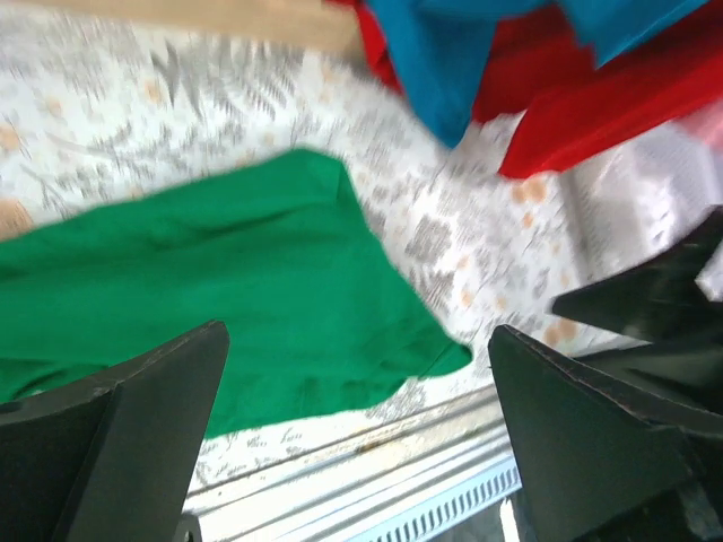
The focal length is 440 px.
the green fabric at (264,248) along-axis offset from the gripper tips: 0.180 m
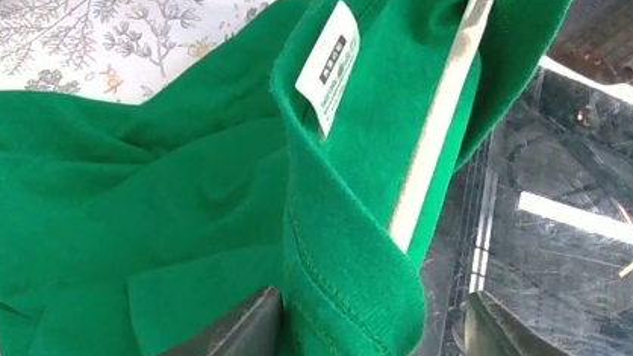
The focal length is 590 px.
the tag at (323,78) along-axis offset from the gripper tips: 0.057 m
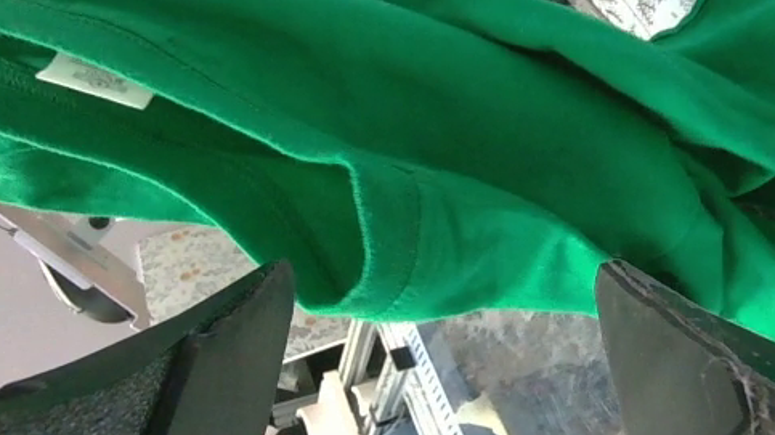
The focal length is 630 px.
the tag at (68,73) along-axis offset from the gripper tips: 0.061 m
